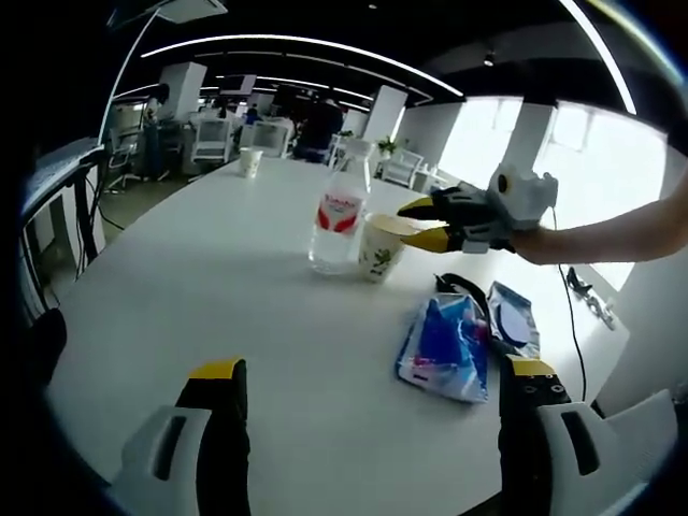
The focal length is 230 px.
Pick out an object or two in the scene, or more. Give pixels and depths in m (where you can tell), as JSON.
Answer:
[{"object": "paper cup", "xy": [378, 247], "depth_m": 0.290}, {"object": "clear water bottle", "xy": [334, 221]}, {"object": "black cable", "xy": [479, 294]}, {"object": "blue tissue packet", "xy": [446, 346], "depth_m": 0.216}, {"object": "white table", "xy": [182, 270], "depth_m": 0.210}]

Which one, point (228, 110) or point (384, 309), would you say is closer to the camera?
point (384, 309)

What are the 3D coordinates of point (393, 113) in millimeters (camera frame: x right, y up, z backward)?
(709, 3719, -4670)

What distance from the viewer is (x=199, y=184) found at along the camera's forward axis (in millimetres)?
440

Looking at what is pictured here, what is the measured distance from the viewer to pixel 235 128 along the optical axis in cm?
224.0

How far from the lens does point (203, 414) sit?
10.7cm

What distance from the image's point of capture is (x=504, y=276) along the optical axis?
522 mm

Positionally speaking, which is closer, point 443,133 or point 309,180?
point 309,180

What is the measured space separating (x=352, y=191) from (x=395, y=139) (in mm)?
5973

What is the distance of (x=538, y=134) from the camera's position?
1.974 meters

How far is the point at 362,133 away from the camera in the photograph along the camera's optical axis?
496.5 cm

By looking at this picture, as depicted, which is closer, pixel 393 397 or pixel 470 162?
pixel 393 397

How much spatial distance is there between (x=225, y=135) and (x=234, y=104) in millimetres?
832

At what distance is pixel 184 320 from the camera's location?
0.531 feet

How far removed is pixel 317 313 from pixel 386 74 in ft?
18.295

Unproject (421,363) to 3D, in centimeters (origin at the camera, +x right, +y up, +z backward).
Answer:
(5.6, -9.8, -20.6)

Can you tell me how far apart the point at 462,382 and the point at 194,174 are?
3.318 metres

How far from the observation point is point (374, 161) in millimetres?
3043
